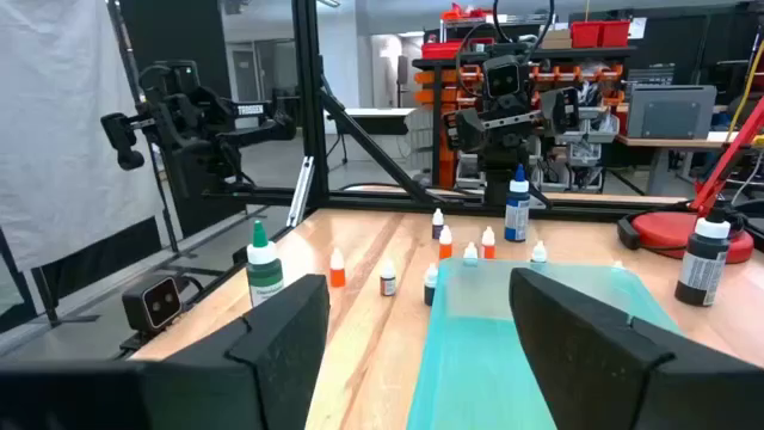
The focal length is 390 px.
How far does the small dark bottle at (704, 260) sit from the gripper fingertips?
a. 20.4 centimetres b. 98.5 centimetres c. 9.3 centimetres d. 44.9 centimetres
d

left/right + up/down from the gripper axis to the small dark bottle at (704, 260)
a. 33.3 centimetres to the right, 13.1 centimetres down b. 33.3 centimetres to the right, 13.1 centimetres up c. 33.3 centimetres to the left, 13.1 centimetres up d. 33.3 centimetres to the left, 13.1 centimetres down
a

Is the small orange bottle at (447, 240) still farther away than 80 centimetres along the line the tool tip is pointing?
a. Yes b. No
b

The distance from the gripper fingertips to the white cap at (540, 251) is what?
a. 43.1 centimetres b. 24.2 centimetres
a

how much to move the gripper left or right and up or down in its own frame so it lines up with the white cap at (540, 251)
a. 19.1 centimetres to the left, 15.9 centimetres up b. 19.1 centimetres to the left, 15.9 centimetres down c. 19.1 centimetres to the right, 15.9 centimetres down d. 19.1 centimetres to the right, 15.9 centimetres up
c

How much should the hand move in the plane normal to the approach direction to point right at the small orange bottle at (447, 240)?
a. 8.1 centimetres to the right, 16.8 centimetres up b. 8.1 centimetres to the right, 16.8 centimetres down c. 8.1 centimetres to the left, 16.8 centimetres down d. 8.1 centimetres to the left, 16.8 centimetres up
b

